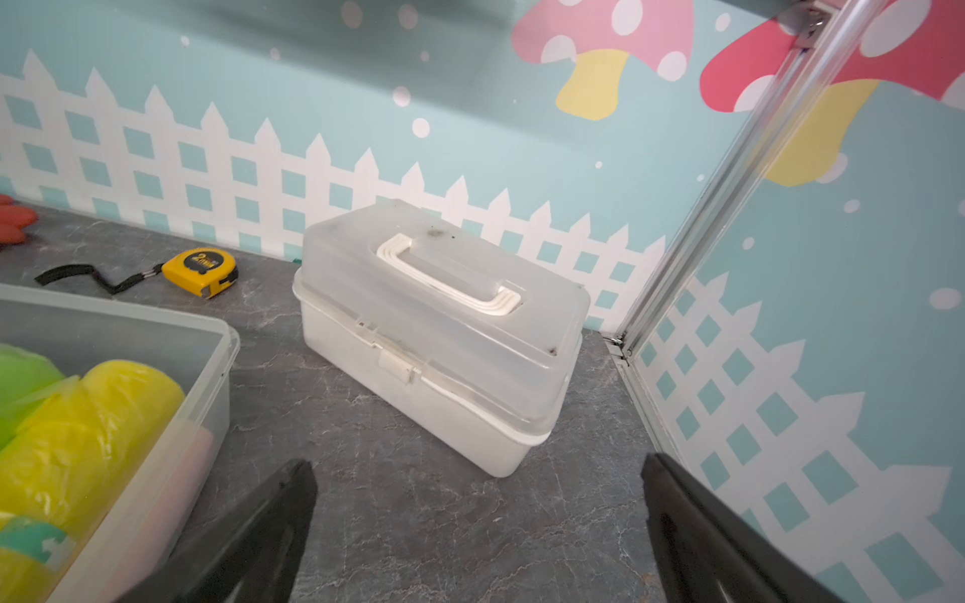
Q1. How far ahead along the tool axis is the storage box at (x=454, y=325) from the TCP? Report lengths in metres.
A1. Approx. 0.164 metres.

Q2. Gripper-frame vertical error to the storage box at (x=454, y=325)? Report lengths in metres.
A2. The gripper should go 0.052 metres down.

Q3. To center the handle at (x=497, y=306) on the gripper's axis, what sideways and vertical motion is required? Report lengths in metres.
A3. It's 0.017 metres right and 0.049 metres down.

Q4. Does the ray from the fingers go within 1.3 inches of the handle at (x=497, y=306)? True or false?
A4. False.

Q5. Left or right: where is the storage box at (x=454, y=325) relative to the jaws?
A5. Pretty sure it's left.

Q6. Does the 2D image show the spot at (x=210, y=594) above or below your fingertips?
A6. In the 2D image, the spot at (x=210, y=594) is below the fingertips.

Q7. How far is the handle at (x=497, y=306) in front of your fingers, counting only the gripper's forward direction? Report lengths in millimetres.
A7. 187 millimetres in the pointing direction.

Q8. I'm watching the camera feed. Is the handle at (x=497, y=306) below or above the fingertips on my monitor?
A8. In the image, the handle at (x=497, y=306) is above the fingertips.

